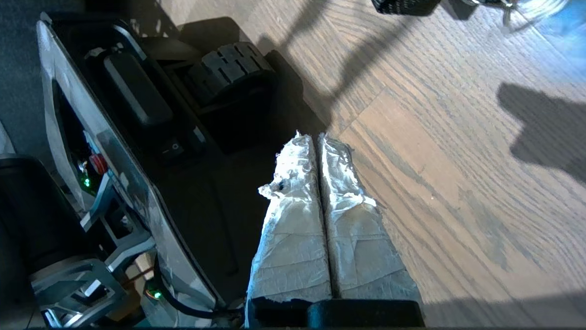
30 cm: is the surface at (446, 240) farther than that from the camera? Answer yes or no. yes
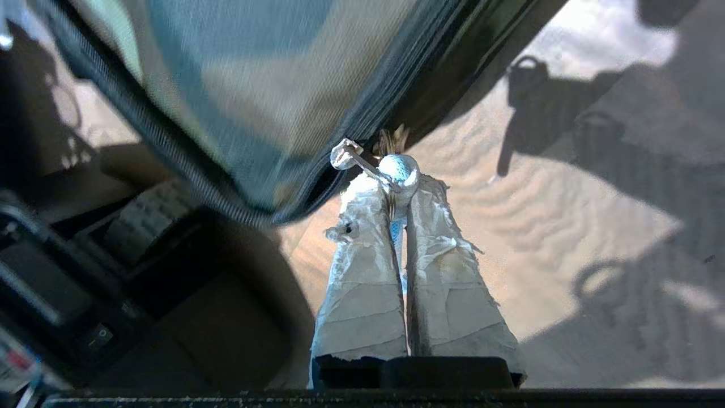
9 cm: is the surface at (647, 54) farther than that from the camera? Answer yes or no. yes
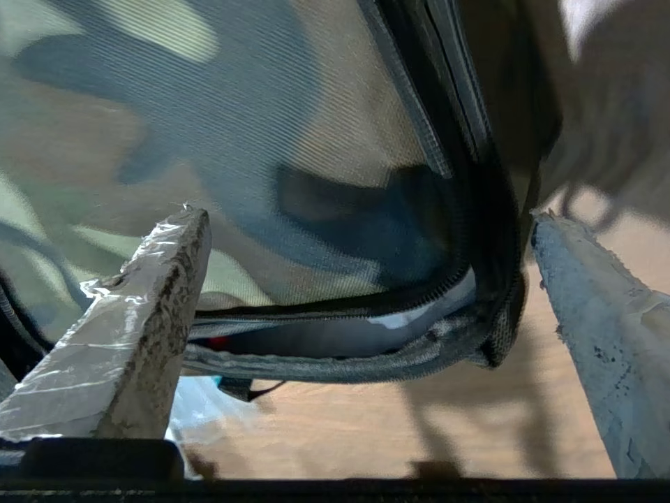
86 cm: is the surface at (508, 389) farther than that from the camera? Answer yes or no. no
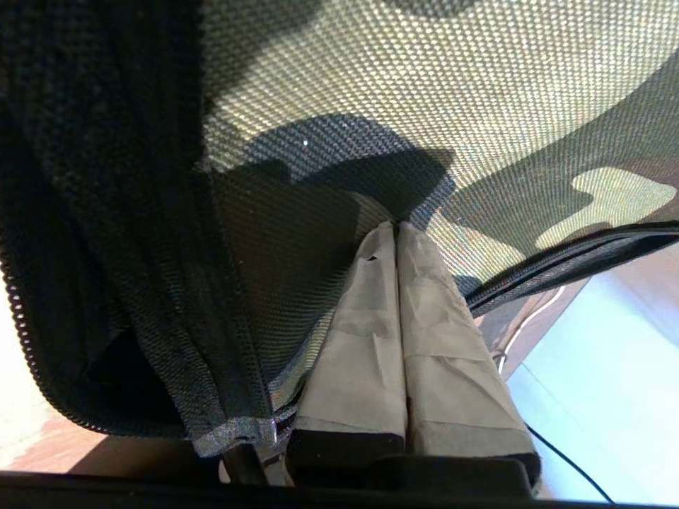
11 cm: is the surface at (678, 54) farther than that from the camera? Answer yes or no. yes
